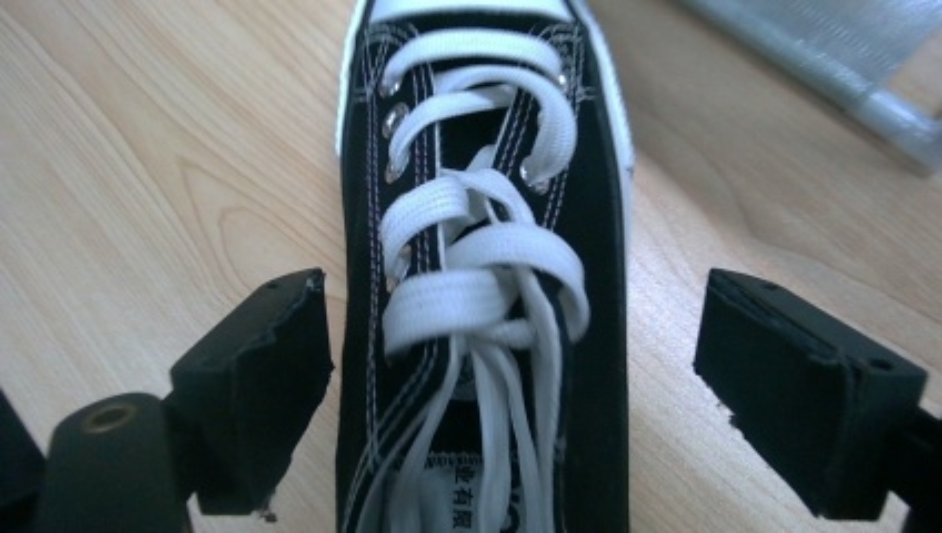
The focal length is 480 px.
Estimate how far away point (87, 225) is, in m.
0.187
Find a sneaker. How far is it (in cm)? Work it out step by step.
Location: (485, 145)
Opposite edges: (348, 265), (622, 267)
Size in the image = √((622 - 348)² + (267 - 265)²) = 274 px
True size ≈ 6.4 cm
Depth = focal length × true size / size in the image = 480 × 6.4 / 274 = 11.2 cm
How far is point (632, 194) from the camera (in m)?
0.168
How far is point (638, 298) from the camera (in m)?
0.160
